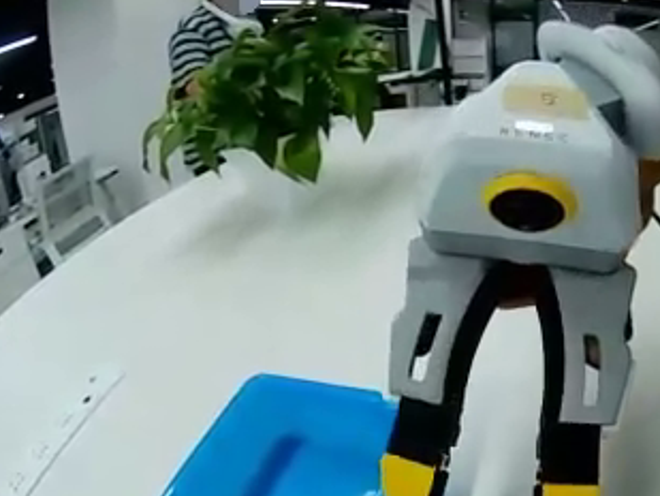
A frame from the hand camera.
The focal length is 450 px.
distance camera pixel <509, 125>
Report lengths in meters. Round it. Maybe 0.11 meters.
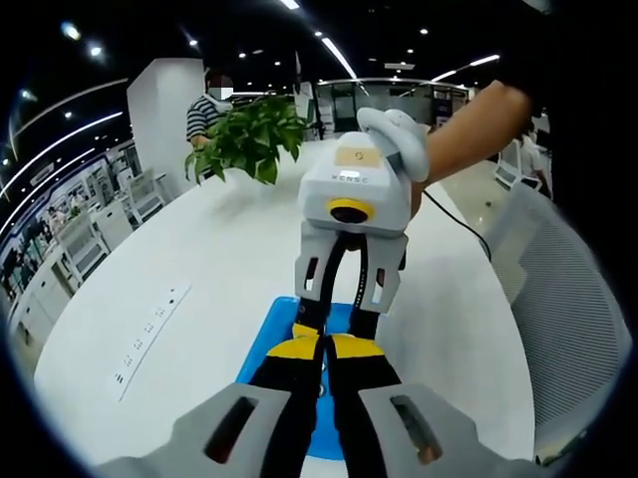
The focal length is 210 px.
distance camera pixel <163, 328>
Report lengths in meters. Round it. Maybe 0.26 meters.
